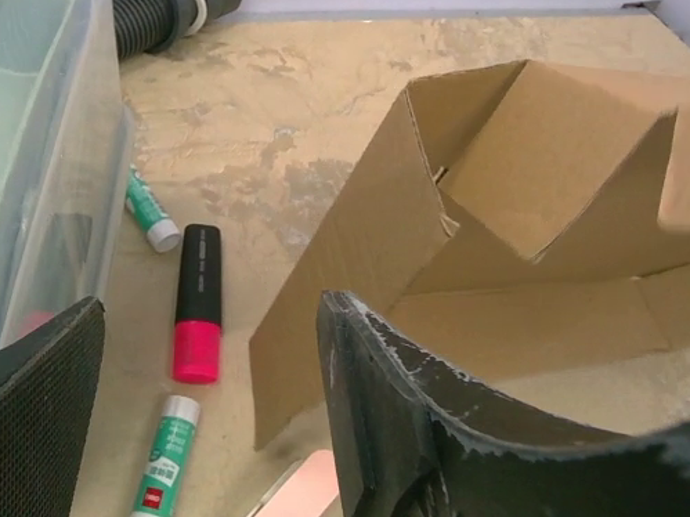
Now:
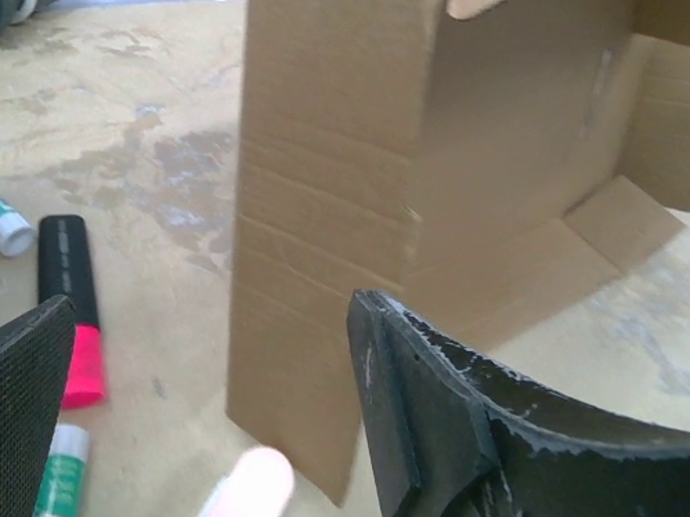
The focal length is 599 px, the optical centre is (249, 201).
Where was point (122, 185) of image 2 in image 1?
[253, 201]
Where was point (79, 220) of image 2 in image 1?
[216, 231]
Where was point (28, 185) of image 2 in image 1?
[179, 192]
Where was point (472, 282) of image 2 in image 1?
[543, 338]
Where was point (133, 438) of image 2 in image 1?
[233, 415]
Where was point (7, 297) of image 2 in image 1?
[155, 285]
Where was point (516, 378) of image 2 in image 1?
on the gripper
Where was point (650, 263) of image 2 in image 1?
out of view
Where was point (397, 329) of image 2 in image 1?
on the gripper
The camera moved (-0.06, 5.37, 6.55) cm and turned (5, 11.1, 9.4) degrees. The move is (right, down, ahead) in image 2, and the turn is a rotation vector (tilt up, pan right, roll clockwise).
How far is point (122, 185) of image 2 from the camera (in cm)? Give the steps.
In image 1: (253, 201)
Lens distortion: small
Without the rotation = (253, 201) rotated by (-5, -11.1, -9.4) degrees = (140, 263)
Shift in y = 263 - 185 = 78 px
Pixels from centre = 263 - 201 = 62 px
Depth = (focal length × move down - pixels from centre × move ahead) / shift = (599 × 5.37 - 62 × 6.55) / 78 = (3216.63 - 406.1) / 78 = 2810.53 / 78 = 36.0 cm
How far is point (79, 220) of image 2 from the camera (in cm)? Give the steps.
In image 1: (216, 231)
Lens distortion: small
Without the rotation = (216, 231) rotated by (-5, -11.1, -9.4) degrees = (107, 300)
Shift in y = 300 - 220 = 80 px
Pixels from centre = 300 - 201 = 99 px
Depth = (focal length × move down - pixels from centre × move ahead) / shift = (599 × 5.37 - 99 × 6.55) / 80 = (3216.63 - 648.45) / 80 = 2568.18 / 80 = 32.1 cm
